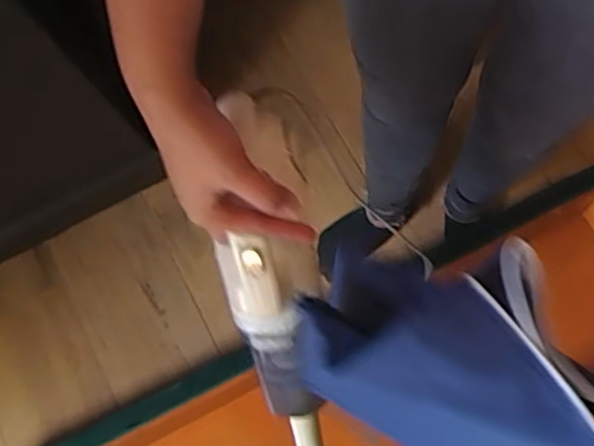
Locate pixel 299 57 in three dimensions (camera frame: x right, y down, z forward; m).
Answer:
(0.011, -0.343, 1.313)

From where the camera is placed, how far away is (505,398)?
32.9cm

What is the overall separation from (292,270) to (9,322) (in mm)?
776

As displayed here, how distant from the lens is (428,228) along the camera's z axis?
1.161 meters

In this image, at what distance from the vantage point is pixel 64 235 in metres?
1.188

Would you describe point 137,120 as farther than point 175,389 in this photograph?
Yes

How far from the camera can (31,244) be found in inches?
45.62

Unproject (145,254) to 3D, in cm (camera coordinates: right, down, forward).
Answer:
(-27.1, 6.0, 118.1)

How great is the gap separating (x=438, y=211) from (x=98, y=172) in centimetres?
62.6

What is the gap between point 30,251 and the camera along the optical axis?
118.3 cm

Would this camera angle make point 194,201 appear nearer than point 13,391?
Yes

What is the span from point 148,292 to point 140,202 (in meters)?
0.175

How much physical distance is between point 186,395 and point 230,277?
0.384 meters

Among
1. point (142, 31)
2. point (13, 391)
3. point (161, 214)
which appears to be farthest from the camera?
point (161, 214)

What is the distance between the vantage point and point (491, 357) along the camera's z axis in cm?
33.1

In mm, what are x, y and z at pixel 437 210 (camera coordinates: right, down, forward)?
(271, -24, 1149)

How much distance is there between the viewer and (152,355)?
3.631 feet

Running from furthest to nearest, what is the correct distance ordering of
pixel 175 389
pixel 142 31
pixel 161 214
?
pixel 161 214 > pixel 175 389 > pixel 142 31

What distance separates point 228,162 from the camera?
16.37 inches

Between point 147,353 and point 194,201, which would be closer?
point 194,201

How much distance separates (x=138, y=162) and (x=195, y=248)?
21.0cm

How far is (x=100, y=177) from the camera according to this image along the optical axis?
1.183m

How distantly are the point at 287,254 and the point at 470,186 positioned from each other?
22.05 inches
